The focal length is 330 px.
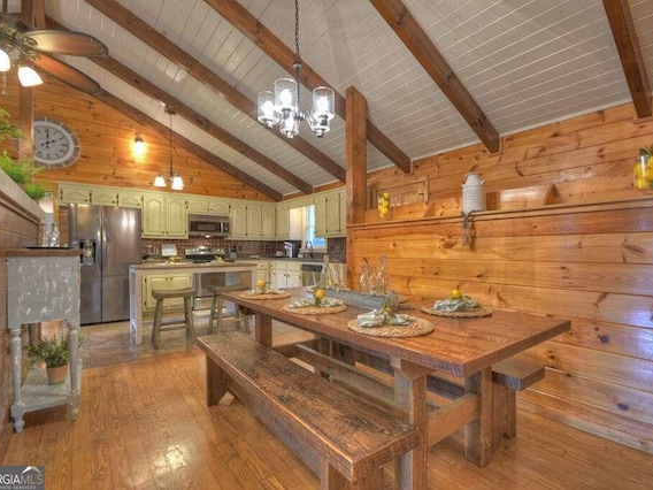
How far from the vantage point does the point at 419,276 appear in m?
2.93

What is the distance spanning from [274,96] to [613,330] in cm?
271

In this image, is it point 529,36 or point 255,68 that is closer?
point 529,36

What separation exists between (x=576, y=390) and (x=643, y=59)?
2.36 m

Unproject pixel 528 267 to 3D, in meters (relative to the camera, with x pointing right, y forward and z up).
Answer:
(1.36, 2.18, -0.15)

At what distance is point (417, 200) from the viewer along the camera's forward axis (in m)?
4.34

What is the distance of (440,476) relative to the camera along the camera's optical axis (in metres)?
1.54

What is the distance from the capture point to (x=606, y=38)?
7.39 ft

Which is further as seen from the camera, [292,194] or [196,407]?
[292,194]

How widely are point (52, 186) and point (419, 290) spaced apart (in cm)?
547

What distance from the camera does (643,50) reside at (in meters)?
2.22

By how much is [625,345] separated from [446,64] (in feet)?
8.29

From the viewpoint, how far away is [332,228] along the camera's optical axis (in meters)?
5.63

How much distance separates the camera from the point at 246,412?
7.20 feet

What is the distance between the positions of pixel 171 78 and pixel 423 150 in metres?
3.53

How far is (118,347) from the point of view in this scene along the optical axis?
3.64m

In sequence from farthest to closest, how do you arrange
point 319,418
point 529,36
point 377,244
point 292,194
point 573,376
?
1. point 292,194
2. point 377,244
3. point 529,36
4. point 573,376
5. point 319,418

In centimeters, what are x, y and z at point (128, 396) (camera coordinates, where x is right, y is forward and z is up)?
(-143, 246, -109)

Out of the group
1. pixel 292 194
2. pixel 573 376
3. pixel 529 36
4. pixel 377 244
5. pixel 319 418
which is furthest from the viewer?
pixel 292 194

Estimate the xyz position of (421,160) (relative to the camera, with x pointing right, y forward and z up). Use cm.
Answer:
(126, 432, 112)

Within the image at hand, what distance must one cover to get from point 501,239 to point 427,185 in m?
2.03

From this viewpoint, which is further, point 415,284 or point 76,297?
point 415,284

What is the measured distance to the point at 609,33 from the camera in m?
2.21
